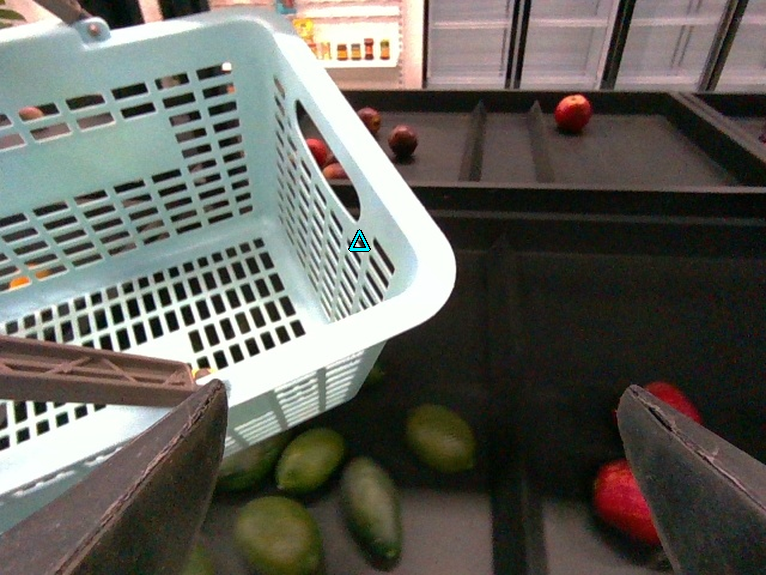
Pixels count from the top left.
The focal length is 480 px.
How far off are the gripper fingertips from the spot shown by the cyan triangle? 20.3 cm
